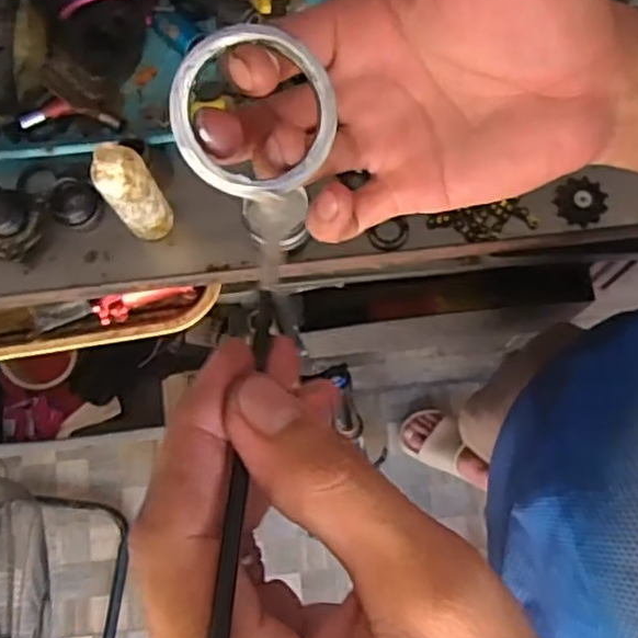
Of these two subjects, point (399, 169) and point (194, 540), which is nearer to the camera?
point (194, 540)

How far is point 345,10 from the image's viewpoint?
0.845 ft

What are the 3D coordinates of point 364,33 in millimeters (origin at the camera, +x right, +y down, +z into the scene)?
(17, -102, 259)

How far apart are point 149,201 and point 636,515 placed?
412mm

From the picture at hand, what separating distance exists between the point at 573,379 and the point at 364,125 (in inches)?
9.51

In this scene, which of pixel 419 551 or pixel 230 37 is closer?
pixel 419 551

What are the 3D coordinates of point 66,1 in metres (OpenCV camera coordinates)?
(-0.214, -0.270, 0.627)

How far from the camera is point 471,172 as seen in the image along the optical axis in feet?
0.906

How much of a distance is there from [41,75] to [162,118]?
4.07 inches

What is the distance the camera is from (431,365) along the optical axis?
1.278 m

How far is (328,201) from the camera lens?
10.41 inches

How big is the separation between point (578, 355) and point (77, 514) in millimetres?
1237

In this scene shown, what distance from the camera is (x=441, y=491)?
139.2 centimetres

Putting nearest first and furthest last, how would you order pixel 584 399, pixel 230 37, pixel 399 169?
1. pixel 230 37
2. pixel 399 169
3. pixel 584 399

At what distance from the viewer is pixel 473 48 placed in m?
0.259

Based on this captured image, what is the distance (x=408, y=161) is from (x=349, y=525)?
0.165 m

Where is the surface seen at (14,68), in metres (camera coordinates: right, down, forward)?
(-0.268, -0.221, 0.651)

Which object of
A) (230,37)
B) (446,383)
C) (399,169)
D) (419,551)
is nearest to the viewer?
(419,551)

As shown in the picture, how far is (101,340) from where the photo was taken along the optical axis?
27.14 inches

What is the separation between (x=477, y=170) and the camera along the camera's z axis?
276 millimetres

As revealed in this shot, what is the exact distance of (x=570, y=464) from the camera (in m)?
0.365

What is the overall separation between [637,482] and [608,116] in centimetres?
15.4

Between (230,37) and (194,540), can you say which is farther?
(230,37)
